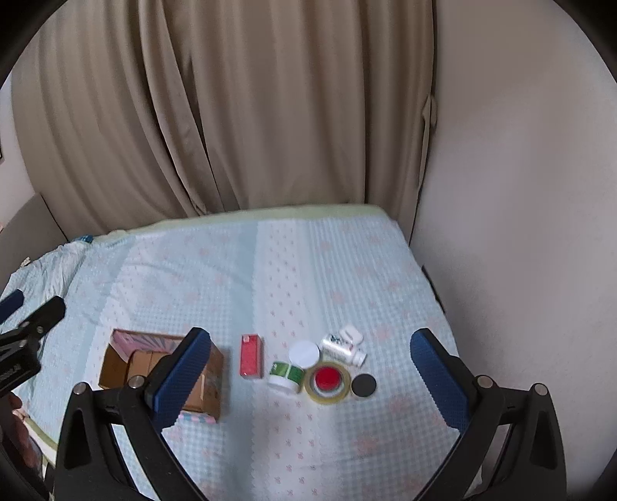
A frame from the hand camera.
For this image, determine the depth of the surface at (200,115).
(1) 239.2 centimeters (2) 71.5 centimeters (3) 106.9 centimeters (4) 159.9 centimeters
(2)
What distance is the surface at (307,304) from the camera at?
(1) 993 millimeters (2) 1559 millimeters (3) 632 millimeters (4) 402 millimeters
(3)
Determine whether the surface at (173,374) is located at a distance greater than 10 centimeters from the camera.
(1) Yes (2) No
(2)
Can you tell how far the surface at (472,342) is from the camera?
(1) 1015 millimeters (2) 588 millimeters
(2)
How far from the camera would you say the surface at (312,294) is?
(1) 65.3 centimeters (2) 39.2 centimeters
(1)
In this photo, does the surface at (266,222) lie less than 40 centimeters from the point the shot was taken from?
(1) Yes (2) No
(2)
